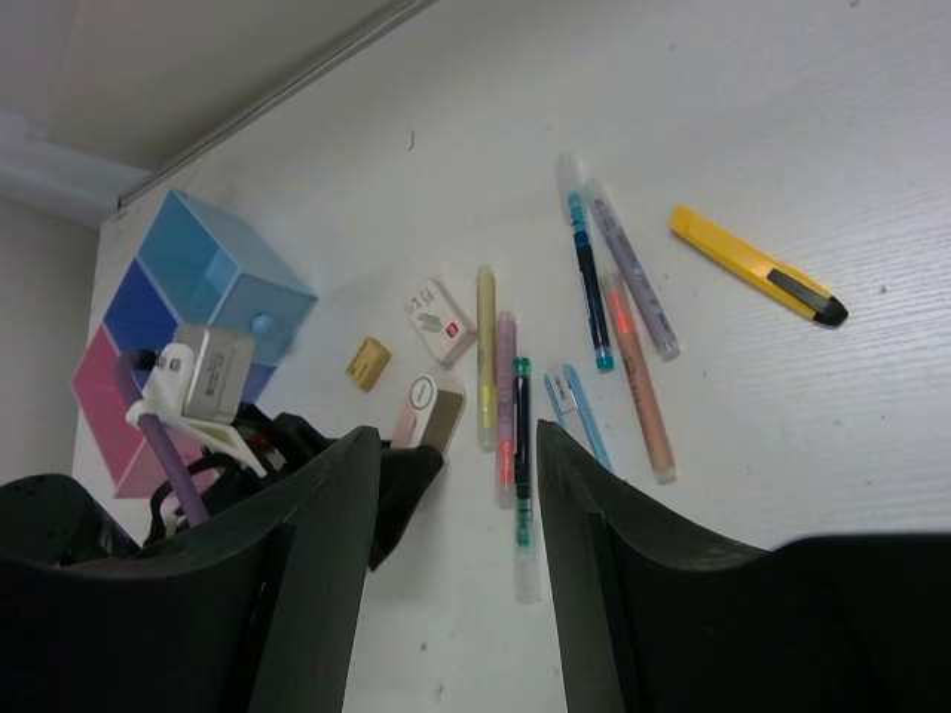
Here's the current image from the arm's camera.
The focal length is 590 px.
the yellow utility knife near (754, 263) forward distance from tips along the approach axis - 14.4 cm
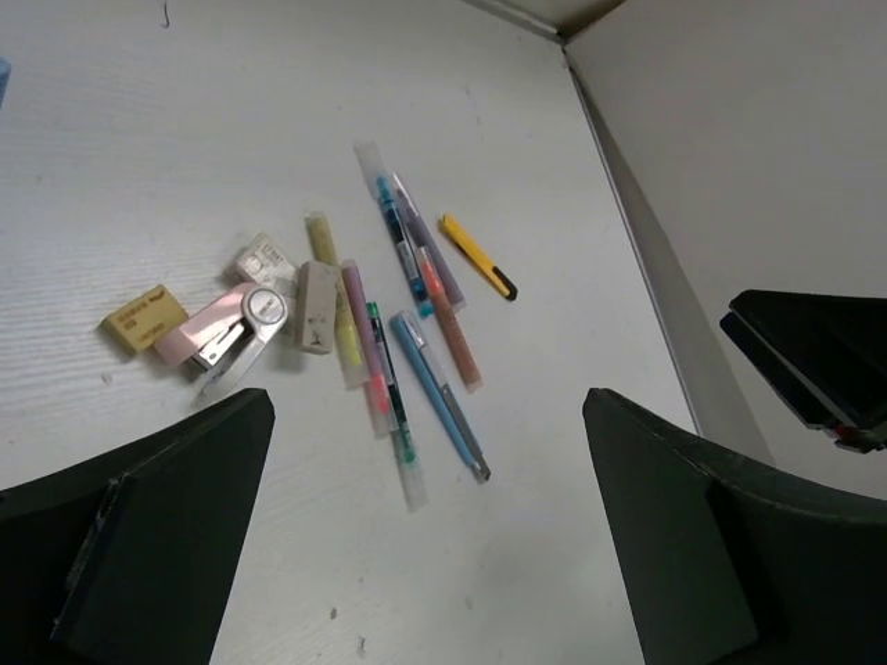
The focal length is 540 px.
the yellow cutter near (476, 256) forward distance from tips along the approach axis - 26.9 cm
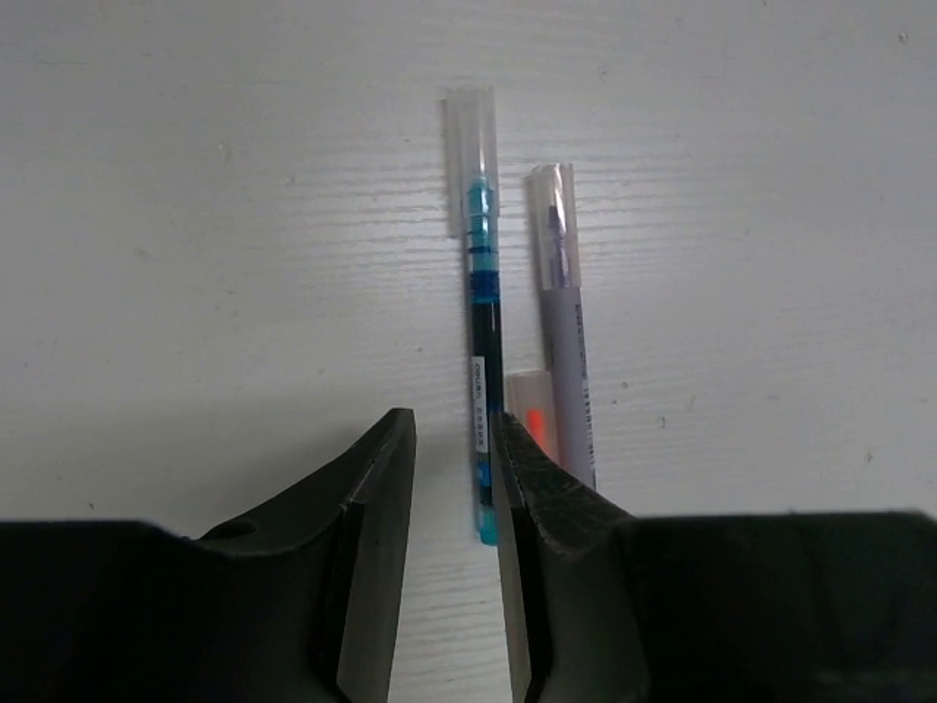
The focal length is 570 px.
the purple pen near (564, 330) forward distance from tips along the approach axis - 3.8 cm
